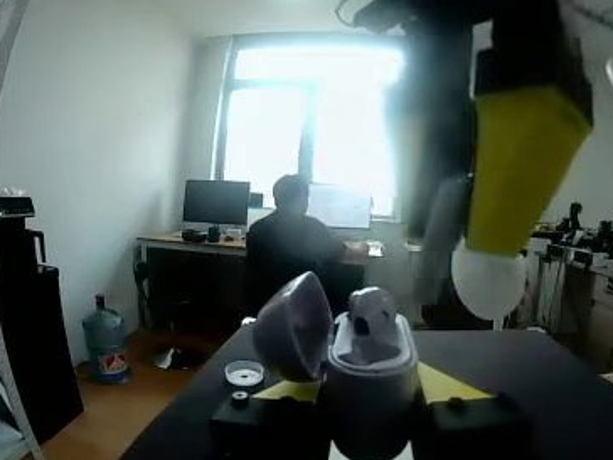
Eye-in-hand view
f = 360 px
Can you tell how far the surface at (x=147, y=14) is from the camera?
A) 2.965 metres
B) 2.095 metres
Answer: B
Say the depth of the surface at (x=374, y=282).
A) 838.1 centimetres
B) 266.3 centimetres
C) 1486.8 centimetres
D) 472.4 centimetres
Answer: B
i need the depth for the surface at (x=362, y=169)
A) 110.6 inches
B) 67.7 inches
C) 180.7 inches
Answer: A
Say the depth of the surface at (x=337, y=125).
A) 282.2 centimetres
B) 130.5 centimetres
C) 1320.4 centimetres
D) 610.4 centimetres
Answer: A
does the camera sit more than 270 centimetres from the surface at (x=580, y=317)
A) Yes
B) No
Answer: B
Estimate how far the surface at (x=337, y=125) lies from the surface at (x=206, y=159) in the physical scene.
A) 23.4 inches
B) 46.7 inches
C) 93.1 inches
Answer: B
